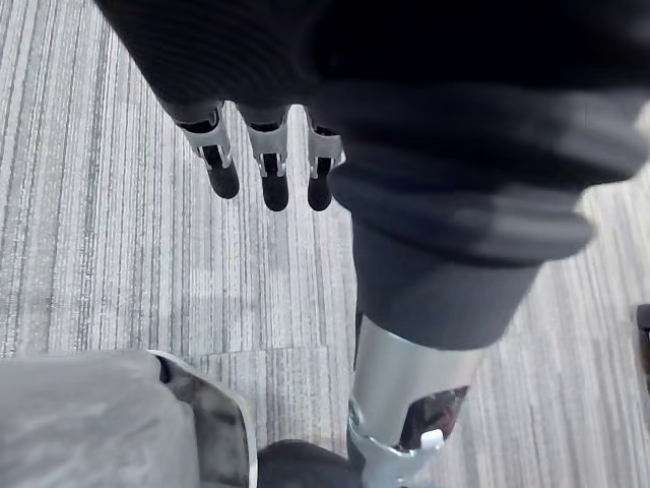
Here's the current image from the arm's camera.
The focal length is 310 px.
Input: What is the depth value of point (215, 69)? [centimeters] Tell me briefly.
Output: Roughly 6.9 cm.
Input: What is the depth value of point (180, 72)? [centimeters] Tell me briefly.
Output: Roughly 7.4 cm.
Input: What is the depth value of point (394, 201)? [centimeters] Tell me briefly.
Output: Roughly 5.5 cm.
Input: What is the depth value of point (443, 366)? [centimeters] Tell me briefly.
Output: Roughly 6.6 cm.
